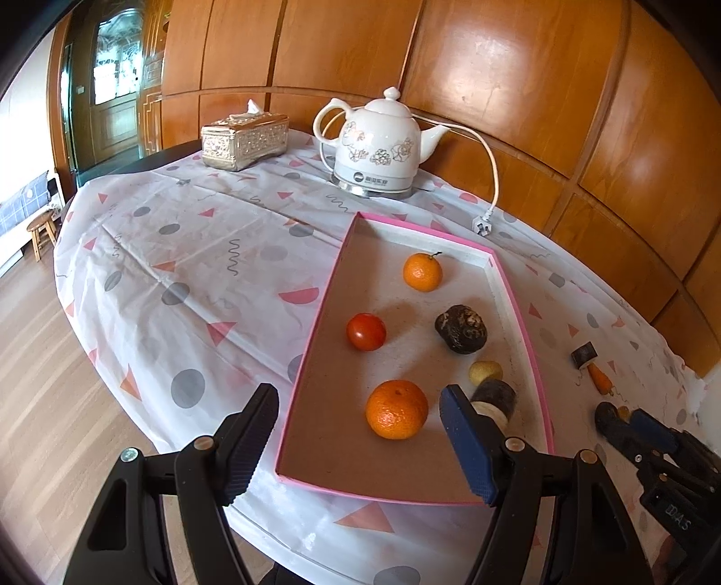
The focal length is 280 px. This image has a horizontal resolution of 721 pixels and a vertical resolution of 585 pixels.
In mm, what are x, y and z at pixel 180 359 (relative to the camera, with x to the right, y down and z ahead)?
(-136, 36, 179)

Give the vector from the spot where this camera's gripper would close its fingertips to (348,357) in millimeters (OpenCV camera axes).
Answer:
(-7, -1, 77)

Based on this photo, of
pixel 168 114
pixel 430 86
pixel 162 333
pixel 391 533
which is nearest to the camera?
pixel 391 533

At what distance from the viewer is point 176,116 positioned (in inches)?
28.79

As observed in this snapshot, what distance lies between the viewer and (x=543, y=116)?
0.318m

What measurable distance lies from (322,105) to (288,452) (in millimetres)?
688

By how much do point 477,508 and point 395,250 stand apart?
27.9 cm

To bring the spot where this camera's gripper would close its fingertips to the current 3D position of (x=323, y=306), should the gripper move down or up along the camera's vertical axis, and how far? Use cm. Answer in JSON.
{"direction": "up", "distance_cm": 4.0}

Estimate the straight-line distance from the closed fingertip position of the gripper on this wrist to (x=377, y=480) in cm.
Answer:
7.1

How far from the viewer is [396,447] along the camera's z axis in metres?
0.165

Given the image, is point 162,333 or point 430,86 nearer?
point 162,333

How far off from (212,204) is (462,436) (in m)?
0.417

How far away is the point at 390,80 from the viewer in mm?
416

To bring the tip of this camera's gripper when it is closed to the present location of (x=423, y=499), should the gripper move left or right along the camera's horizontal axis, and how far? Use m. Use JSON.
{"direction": "right", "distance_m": 0.041}

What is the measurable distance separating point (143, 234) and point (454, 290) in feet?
1.308

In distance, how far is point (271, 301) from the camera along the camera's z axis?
23.7 cm

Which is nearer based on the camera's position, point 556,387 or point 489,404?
point 489,404

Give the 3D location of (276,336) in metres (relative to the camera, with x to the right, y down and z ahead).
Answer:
(-0.064, 0.019, 0.211)

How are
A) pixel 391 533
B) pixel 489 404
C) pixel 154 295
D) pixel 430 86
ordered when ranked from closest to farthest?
pixel 391 533 < pixel 489 404 < pixel 154 295 < pixel 430 86

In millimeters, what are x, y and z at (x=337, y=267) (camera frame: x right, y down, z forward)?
(-18, -41, 247)

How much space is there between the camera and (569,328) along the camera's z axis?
1.013ft

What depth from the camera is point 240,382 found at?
17.8 centimetres

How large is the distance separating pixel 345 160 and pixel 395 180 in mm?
90

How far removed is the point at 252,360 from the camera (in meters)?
0.191

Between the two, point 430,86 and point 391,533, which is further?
point 430,86

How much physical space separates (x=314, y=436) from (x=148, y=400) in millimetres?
139

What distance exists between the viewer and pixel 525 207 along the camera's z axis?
44.4cm
